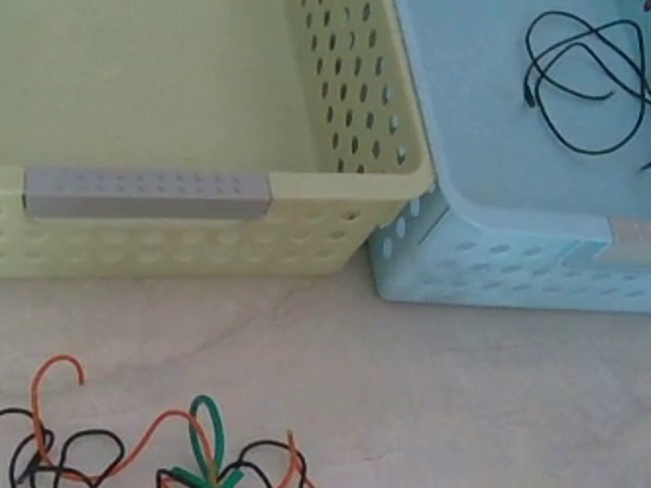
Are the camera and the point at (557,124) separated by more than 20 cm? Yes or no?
Yes.
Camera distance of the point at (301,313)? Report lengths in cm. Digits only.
33.4
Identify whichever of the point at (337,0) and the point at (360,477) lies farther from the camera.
point at (337,0)
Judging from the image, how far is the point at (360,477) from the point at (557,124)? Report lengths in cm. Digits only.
23.6
